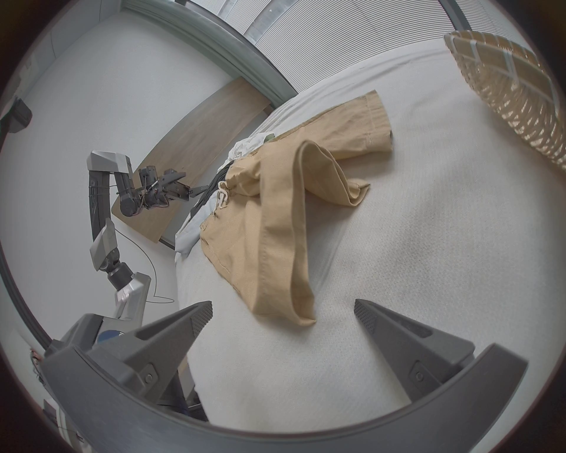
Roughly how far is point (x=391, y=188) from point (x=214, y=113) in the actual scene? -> 1.336 meters
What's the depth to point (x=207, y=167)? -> 0.971 meters
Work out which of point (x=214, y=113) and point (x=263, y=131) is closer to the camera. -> point (x=263, y=131)
